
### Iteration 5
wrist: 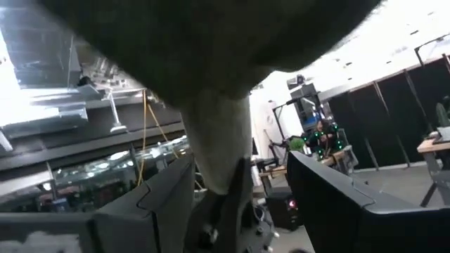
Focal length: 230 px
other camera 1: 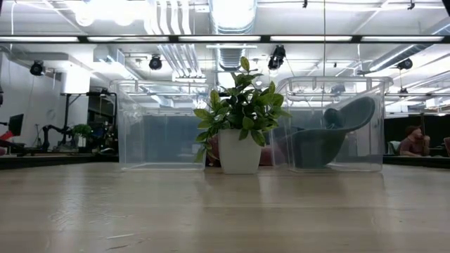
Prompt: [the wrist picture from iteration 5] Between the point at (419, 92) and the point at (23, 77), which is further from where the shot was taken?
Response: point at (419, 92)

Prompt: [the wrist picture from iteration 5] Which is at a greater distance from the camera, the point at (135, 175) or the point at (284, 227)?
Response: point at (135, 175)


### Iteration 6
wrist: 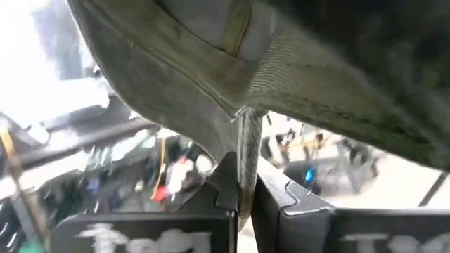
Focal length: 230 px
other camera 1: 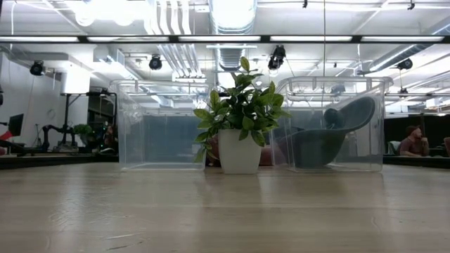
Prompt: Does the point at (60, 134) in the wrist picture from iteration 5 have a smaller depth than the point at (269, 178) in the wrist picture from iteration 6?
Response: no

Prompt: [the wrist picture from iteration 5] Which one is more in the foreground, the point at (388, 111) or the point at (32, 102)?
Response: point at (32, 102)

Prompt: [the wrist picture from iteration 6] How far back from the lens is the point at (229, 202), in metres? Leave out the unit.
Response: 0.06

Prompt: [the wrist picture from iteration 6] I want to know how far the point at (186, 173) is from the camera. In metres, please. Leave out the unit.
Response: 4.27

